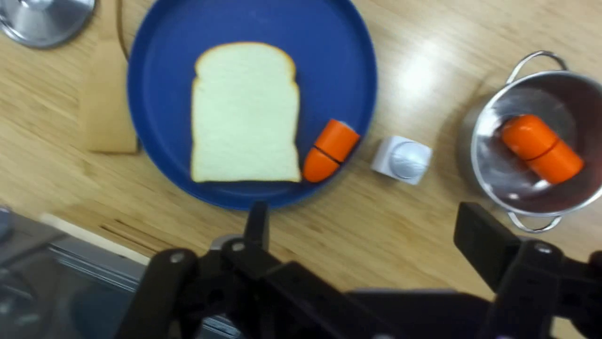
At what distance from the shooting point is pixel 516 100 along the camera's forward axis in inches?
13.08

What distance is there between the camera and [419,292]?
0.10m

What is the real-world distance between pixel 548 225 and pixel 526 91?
133 millimetres

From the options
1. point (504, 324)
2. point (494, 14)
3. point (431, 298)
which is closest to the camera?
point (504, 324)

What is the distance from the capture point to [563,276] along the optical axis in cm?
10.6

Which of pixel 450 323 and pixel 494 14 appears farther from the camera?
pixel 494 14

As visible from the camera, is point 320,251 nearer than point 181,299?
No

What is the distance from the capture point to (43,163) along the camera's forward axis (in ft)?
1.25

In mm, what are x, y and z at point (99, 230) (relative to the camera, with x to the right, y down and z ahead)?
(-189, 55, 325)

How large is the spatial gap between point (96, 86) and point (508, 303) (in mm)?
398

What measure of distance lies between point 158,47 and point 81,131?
122 millimetres

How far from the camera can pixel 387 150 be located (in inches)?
11.73

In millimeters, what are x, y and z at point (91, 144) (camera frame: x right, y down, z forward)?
(-223, -29, 367)

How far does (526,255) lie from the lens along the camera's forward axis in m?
0.11

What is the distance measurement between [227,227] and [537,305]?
1.062 feet

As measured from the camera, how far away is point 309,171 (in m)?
0.34

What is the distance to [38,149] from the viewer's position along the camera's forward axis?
37.8 centimetres
